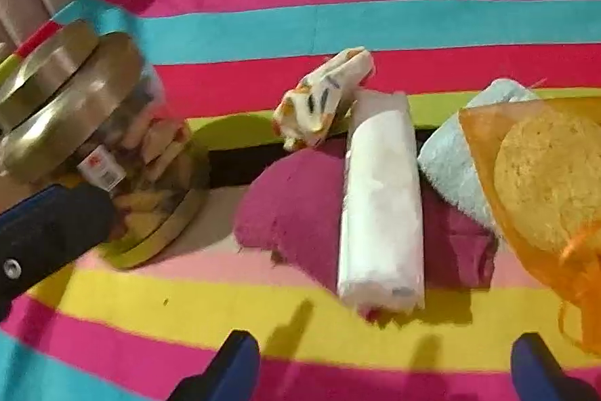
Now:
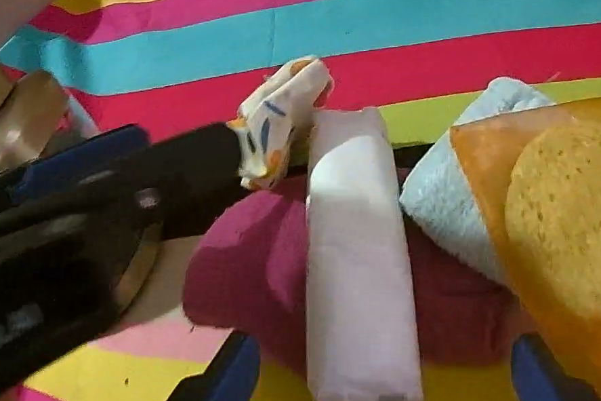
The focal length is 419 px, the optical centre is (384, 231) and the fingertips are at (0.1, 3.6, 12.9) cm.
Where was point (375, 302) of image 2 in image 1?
[393, 229]
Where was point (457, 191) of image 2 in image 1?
[460, 154]
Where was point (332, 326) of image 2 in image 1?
[359, 246]
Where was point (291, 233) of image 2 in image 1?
[330, 180]
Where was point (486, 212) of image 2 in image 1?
[480, 170]
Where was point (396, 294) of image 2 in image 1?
[410, 221]
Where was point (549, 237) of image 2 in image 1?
[524, 189]
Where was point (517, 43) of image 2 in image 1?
[526, 55]
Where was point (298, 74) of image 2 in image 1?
[352, 59]
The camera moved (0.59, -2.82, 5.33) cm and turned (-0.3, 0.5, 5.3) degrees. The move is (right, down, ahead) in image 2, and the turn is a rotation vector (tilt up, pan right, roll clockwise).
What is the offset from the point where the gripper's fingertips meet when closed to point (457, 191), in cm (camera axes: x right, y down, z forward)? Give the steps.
Same point in image 1: (460, 154)
Lens distortion: small
Corrected for the turn = (460, 154) rotated by (0.3, -0.5, -5.3) degrees = (449, 145)
Shift in y = 145 − 191 = -46 px
Pixels from centre = 145 − 231 = -86 px
Depth = (focal length × move down − pixels from centre × move ahead) ÷ shift = (419 × (-2.82) − (-86) × 5.33) ÷ (-46) = (-1181.58 − (-458.38)) ÷ (-46) = -723.2 ÷ (-46) = 15.7 cm
Right of the camera = (x − centre x) × depth ÷ focal length = (457 − 384) × 15.7 ÷ 419 = 2.7 cm
Down from the camera = (y − centre y) × depth ÷ focal length = (191 − 231) × 15.7 ÷ 419 = -1.5 cm
From the fingertips = (right, down, depth) − fingertips = (2.7, -1.5, 15.7) − (0.1, 3.6, 12.9) = (2.6, -5.1, 2.8) cm
Between the fingers? no
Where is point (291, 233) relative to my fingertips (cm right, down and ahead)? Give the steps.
Same point in image 1: (330, 180)
Lens distortion: small
Corrected for the turn = (330, 180) rotated by (0.3, -0.5, -5.3) degrees = (322, 183)
Shift in y = 183 − 233 = -50 px
Pixels from centre = 183 − 231 = -48 px
Depth = (focal length × move down − pixels from centre × move ahead) ÷ shift = (419 × (-2.82) − (-48) × 5.33) ÷ (-50) = (-1181.58 − (-255.84)) ÷ (-50) = -925.74 ÷ (-50) = 18.5 cm
Right of the camera = (x − centre x) × depth ÷ focal length = (291 − 384) × 18.5 ÷ 419 = -4.1 cm
Down from the camera = (y − centre y) × depth ÷ focal length = (233 − 231) × 18.5 ÷ 419 = 0.1 cm
From the fingertips = (right, down, depth) − fingertips = (-4.1, 0.1, 18.5) − (0.1, 3.6, 12.9) = (-4.2, -3.5, 5.6) cm
Between the fingers? no
